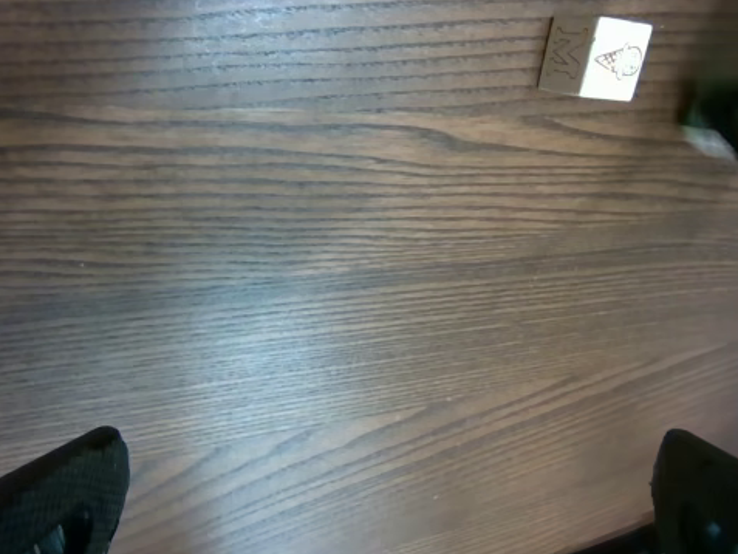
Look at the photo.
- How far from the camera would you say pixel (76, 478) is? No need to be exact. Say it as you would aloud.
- Eighty millimetres.
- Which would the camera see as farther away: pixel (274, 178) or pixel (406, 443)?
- Pixel (406, 443).
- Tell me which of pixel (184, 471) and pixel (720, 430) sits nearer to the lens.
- Pixel (184, 471).
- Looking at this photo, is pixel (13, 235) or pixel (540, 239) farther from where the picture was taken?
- Pixel (540, 239).
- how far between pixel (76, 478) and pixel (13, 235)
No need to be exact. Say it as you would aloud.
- One hundred thirty-nine millimetres.
